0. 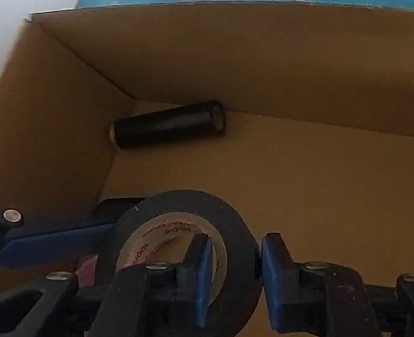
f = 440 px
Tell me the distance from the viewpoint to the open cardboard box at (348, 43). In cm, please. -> 17.3 cm
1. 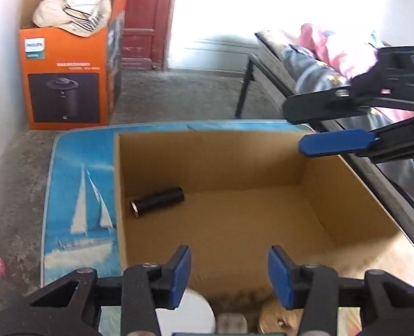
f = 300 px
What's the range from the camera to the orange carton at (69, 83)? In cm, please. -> 122.4 cm
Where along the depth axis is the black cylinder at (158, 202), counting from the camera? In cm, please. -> 41.6 cm
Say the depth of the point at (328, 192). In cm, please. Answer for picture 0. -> 25.0 cm
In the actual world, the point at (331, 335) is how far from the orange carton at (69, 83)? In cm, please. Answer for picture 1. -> 141.3 cm
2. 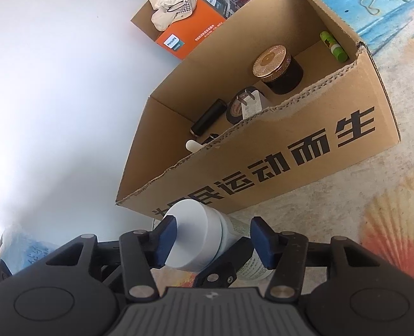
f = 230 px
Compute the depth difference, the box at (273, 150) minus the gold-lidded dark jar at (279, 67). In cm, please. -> -9.3 cm
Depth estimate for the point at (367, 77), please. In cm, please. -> 10.9 cm
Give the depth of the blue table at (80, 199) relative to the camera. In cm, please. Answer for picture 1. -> 41.9 cm
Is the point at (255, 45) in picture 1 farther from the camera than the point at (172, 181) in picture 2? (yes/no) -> Yes
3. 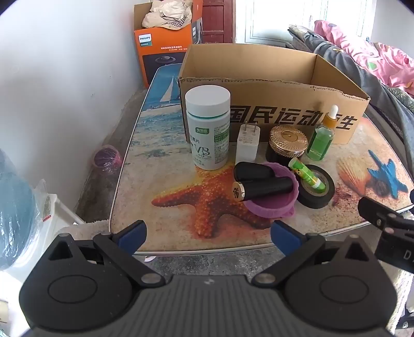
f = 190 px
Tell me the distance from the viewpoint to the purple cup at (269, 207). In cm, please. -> 22.3 cm
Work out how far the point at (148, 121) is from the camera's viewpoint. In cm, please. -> 36.2 cm
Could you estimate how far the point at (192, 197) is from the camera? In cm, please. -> 25.2 cm
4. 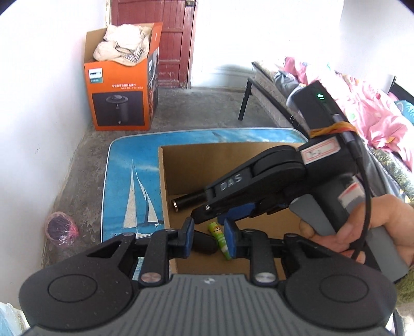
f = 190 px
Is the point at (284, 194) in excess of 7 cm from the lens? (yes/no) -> Yes
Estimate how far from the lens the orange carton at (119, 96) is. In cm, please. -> 107.7 cm
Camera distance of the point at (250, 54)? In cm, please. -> 173.0 cm
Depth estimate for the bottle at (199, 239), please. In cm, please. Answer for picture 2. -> 13.6 cm
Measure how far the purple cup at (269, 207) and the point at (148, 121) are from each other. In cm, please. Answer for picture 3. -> 28.0 cm
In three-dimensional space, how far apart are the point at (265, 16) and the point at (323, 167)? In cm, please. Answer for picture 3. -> 208.4 cm
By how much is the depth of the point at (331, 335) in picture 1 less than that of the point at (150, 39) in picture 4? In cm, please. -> 83.0 cm
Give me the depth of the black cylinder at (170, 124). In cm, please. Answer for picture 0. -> 29.0 cm
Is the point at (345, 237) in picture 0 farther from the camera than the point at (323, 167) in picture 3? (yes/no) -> No
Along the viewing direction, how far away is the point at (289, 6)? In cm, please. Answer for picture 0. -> 16.6 cm
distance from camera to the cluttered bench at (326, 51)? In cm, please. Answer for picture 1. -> 98.7 cm
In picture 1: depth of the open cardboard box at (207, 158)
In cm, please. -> 43.0 cm
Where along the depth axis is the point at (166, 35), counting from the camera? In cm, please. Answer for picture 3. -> 105.3 cm
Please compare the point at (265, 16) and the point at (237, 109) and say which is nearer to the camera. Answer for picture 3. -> The point at (237, 109)
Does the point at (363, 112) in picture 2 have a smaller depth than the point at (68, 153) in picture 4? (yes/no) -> Yes
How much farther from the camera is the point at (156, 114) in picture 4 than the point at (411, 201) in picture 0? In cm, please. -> 124.5 cm
